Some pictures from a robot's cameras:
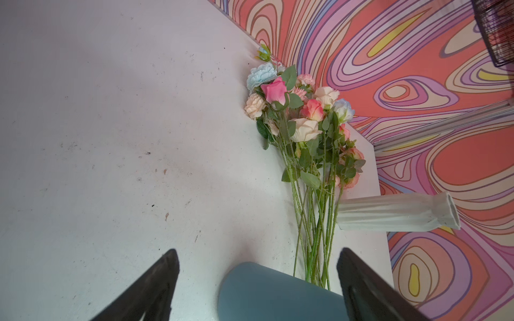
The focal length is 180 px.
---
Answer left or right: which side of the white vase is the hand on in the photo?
left
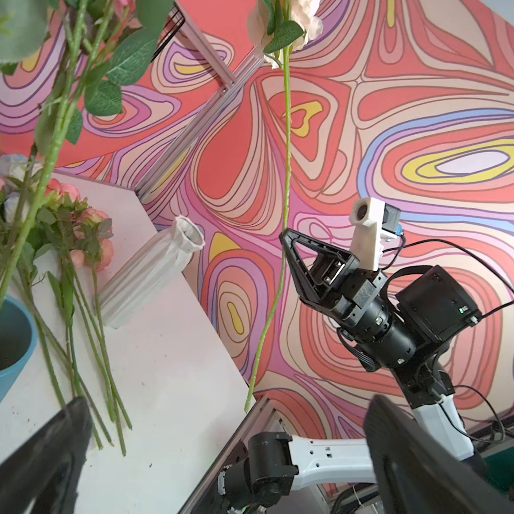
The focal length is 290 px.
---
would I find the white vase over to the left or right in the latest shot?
left
